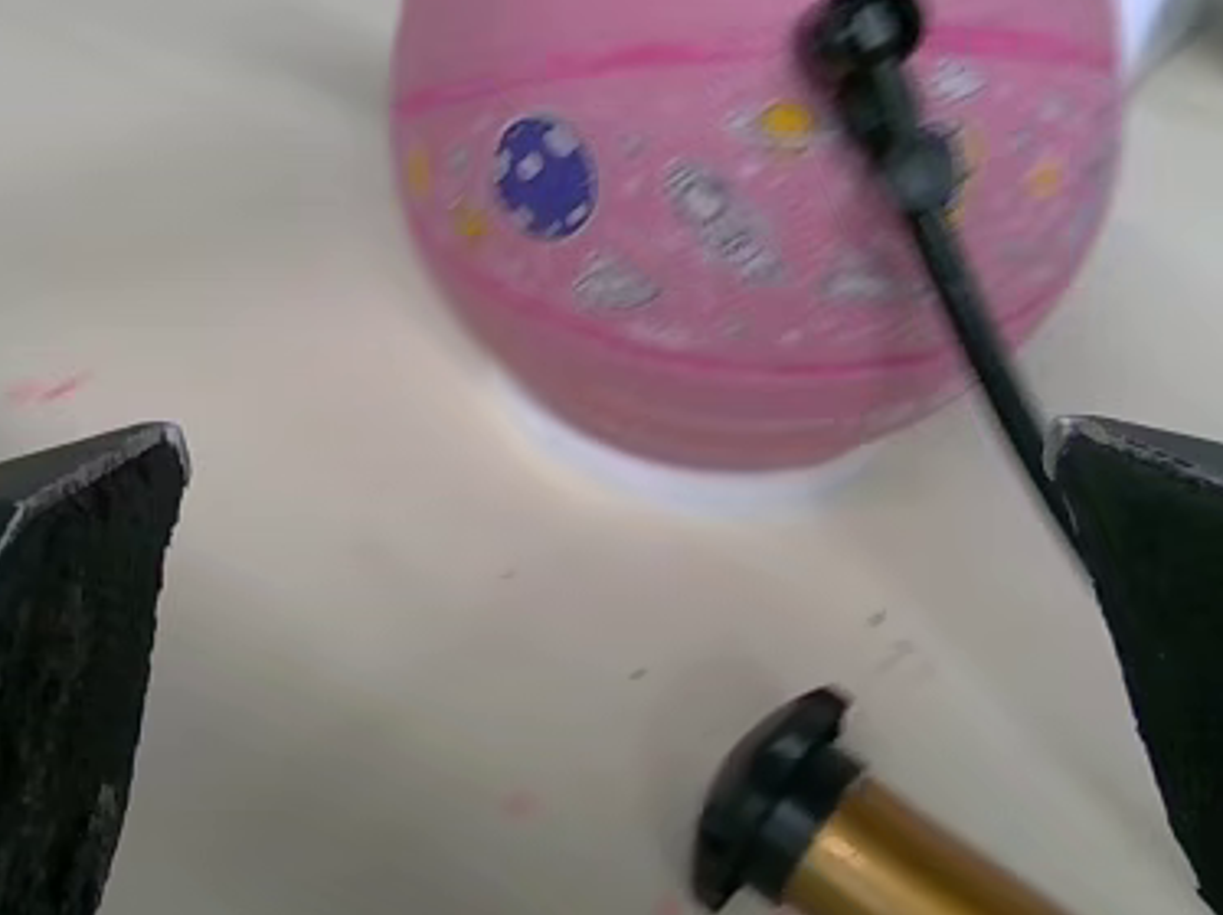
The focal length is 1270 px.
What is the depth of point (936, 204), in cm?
22.3
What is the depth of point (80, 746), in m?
0.08
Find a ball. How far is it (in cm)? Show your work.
Pixel: (642, 210)
Opposite edges: (394, 104), (1116, 104)
Size in pixels = 1116 - 394 = 722 px
Real size ≈ 15.1 cm
Distance from the camera = focal length · real size / size in pixels = 1270 · 15.1 / 722 = 26.6 cm
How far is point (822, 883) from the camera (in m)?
0.22
